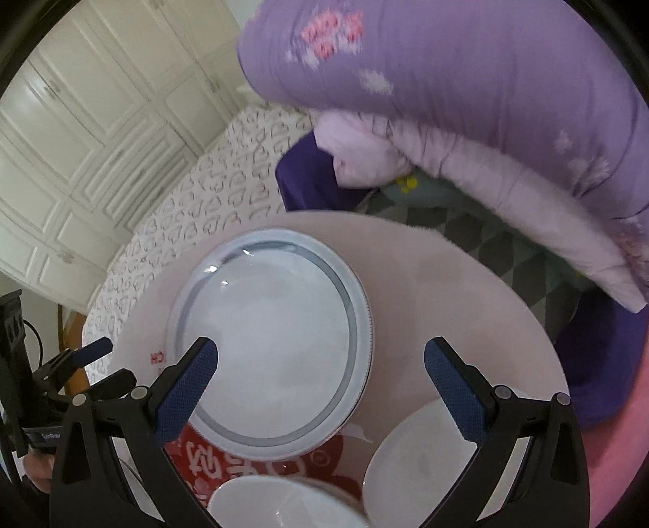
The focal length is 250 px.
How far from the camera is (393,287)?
0.204 metres

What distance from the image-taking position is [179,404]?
0.068 meters

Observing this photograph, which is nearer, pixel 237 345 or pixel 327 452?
pixel 327 452

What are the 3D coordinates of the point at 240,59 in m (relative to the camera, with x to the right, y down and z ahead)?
(-0.173, -0.460, 0.390)

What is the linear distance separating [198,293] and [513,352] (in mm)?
299

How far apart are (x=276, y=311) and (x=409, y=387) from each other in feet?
0.440

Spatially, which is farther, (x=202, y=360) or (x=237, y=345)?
(x=237, y=345)

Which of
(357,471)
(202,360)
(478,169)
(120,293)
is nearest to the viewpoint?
(202,360)

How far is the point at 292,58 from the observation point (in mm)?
302

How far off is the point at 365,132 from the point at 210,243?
13.04 inches

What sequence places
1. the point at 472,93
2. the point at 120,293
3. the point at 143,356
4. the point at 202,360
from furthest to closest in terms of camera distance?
1. the point at 120,293
2. the point at 143,356
3. the point at 472,93
4. the point at 202,360

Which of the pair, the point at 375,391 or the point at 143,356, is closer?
the point at 375,391

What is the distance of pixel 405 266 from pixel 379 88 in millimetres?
242

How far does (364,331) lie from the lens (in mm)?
170

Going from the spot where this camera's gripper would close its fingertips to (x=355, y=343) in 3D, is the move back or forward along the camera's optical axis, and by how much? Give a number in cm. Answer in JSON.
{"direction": "forward", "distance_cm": 4.8}

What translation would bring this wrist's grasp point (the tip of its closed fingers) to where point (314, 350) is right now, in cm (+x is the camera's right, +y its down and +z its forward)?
(-0.4, 3.3, 7.2)

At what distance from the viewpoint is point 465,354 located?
162mm

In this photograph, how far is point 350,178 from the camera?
1.604 feet

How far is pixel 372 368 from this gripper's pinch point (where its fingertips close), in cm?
7.9

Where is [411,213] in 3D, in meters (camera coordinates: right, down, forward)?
(0.233, -0.135, 0.590)

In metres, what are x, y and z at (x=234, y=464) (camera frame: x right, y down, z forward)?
(-0.080, 0.186, 0.173)

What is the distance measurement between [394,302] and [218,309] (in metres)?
0.175

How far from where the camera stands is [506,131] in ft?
0.618

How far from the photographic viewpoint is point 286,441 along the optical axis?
153 millimetres

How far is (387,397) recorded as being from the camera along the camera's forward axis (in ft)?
0.554

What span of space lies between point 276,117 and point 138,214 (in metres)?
1.154

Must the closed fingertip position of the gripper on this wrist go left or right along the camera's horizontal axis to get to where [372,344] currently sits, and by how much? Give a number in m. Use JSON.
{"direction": "right", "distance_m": 0.037}
